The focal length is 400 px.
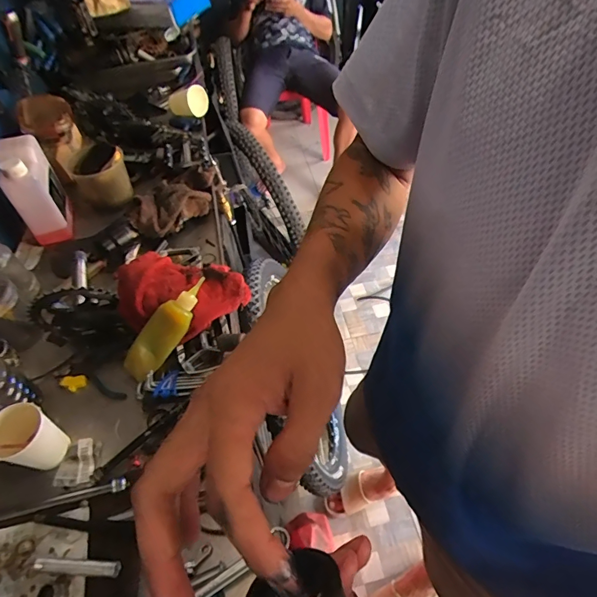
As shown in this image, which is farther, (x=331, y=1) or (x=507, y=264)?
(x=331, y=1)

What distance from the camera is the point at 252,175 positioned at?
86.85 inches

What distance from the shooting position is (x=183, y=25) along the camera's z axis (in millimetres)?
1164

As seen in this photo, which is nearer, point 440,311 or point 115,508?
point 440,311

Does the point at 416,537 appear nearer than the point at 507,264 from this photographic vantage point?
No

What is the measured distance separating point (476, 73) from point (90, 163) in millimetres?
856

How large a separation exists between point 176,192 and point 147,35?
686 mm

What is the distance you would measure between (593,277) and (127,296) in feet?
1.953

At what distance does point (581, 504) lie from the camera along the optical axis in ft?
0.803

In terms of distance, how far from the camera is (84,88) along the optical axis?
45.09 inches

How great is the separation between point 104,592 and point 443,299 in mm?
500

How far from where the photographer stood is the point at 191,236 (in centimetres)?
82.6

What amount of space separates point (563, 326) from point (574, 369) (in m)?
0.022

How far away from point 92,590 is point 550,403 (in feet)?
1.728

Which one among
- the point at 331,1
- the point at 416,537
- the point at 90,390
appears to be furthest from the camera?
the point at 331,1

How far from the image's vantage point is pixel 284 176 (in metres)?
2.506

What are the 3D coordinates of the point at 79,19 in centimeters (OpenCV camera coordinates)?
(-56.9, -72.6, 104.7)

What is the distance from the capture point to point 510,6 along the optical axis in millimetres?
213

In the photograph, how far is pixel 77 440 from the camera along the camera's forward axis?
567 millimetres

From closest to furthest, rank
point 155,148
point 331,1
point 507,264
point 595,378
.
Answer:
point 595,378 → point 507,264 → point 155,148 → point 331,1

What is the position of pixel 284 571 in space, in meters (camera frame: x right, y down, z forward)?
(-0.006, 0.111, 0.163)

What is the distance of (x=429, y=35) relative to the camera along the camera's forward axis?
287 millimetres

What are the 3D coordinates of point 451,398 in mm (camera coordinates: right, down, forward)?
(112, 73, 295)
